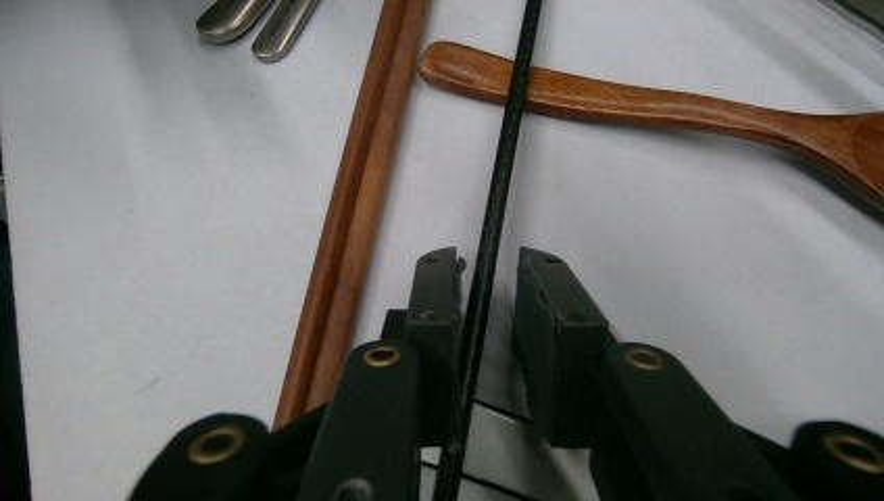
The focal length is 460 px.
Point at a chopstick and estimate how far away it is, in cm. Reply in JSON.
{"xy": [324, 335], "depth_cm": 10.9}
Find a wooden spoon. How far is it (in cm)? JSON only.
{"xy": [839, 140], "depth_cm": 11.1}
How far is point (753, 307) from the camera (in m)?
0.11
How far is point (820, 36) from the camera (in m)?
0.14
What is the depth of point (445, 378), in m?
0.07
